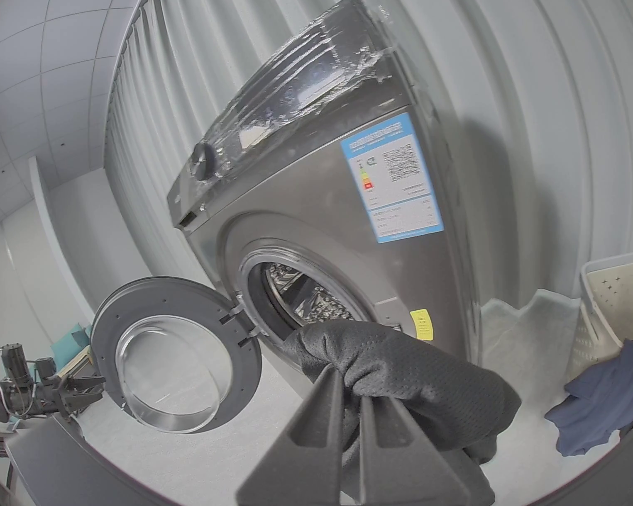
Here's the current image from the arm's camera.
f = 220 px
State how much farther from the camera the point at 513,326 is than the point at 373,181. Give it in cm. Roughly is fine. 37
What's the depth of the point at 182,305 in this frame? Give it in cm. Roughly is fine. 46
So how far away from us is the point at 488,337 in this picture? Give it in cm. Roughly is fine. 59
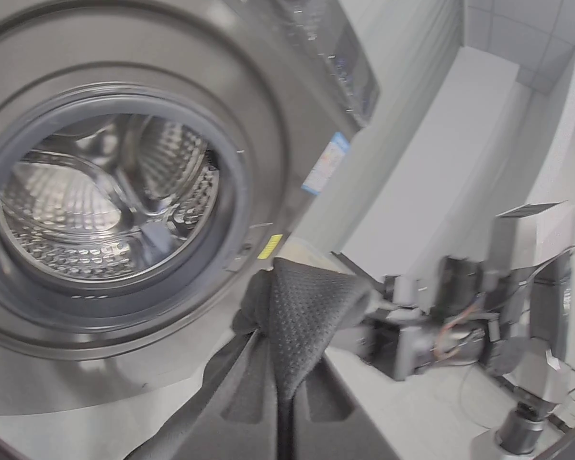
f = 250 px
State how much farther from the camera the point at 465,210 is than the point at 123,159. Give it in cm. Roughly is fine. 171
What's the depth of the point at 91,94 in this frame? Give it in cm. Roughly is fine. 14
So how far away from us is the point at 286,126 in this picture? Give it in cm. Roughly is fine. 30
